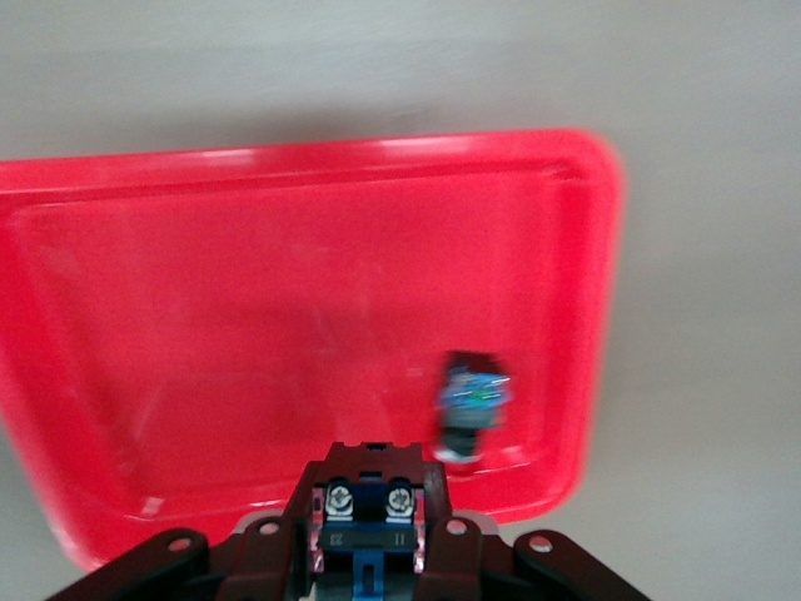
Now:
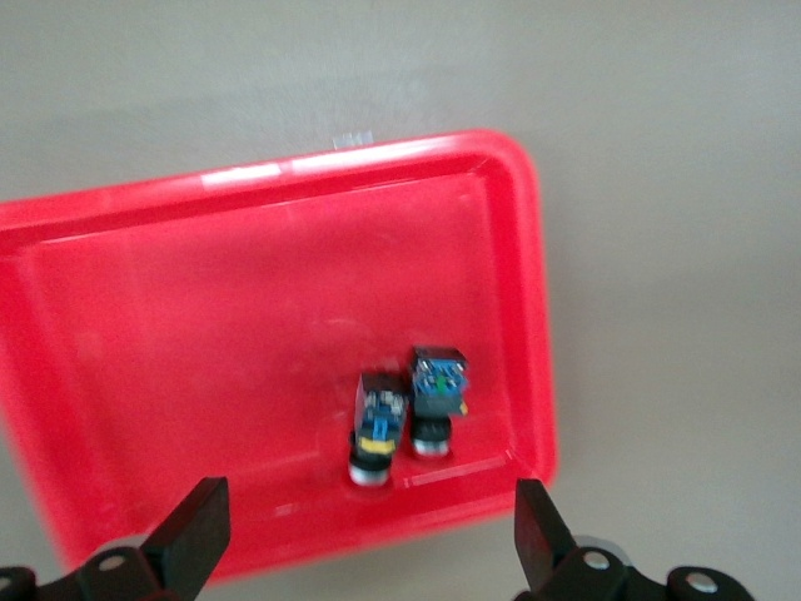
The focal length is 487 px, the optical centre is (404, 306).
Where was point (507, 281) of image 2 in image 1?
[565, 292]
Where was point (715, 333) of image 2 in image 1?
[758, 357]
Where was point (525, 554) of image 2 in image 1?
on the gripper
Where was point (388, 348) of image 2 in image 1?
[425, 349]
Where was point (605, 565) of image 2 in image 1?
on the gripper
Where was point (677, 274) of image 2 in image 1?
[737, 296]
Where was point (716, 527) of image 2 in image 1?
[711, 533]
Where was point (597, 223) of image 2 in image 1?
[668, 236]
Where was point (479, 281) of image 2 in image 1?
[533, 287]
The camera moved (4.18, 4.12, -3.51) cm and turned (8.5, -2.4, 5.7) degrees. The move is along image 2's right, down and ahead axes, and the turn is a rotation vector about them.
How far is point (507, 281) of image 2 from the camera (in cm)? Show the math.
Same point in image 1: (565, 292)
Lens distortion: small
With the camera's turn undone = (565, 292) rotated by (-8.5, 2.4, -5.7) degrees = (590, 347)
Shift in x = 590 − 507 = 83 px
Pixels from centre = 590 − 404 = 186 px
Depth = (focal length × move right − pixels from centre × move ahead) / shift = (487 × 4.18 − 186 × (-3.51)) / 83 = (2035.66 − (-652.86)) / 83 = 2688.52 / 83 = 32.4 cm
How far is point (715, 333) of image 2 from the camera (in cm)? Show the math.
Same point in image 1: (758, 357)
Lens distortion: small
With the camera's turn undone = (758, 357) rotated by (-8.5, 2.4, -5.7) degrees = (806, 396)
Shift in x = 806 − 715 = 91 px
Pixels from centre = 806 − 404 = 402 px
Depth = (focal length × move right − pixels from centre × move ahead) / shift = (487 × 4.18 − 402 × (-3.51)) / 91 = (2035.66 − (-1411.02)) / 91 = 3446.68 / 91 = 37.9 cm
